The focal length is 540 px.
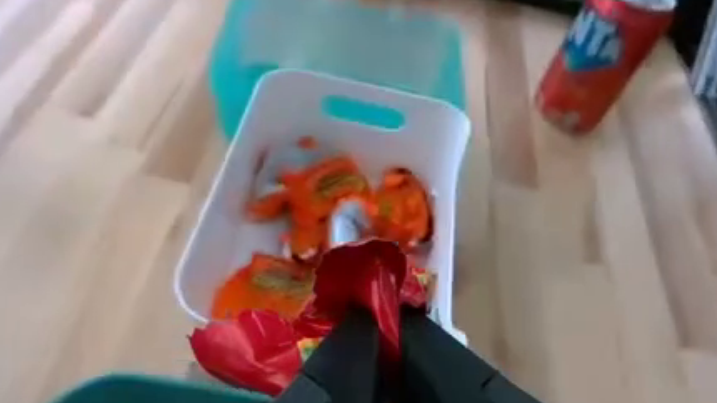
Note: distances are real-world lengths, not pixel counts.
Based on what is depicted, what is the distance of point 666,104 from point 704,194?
0.415 ft

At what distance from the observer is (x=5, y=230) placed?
13.12 inches

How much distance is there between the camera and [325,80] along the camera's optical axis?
0.365 m

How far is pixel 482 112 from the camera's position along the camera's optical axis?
503 mm

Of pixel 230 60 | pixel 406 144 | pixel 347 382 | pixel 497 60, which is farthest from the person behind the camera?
pixel 497 60

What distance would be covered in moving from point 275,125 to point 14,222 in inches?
7.16

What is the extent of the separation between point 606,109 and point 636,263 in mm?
148

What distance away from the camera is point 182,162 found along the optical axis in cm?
39.9

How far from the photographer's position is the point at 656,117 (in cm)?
54.8

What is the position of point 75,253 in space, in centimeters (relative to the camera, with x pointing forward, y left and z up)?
(33.2, 17.9, -3.3)

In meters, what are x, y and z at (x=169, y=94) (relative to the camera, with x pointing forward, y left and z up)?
(0.446, 0.157, 0.089)

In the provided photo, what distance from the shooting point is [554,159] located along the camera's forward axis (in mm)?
477

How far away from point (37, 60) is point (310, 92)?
0.251m

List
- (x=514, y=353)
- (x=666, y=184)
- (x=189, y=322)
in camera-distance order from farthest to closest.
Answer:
(x=666, y=184)
(x=514, y=353)
(x=189, y=322)

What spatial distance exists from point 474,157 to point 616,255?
0.438 ft

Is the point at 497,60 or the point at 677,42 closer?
the point at 497,60

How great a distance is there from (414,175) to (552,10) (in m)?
0.378

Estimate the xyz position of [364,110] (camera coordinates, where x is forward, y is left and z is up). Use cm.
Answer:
(37.5, -0.3, 6.2)

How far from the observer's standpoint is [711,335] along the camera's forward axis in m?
0.378

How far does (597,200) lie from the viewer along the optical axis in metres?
0.452

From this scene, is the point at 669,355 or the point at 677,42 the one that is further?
the point at 677,42

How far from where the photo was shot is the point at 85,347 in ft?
0.964

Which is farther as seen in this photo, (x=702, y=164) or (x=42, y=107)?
(x=702, y=164)
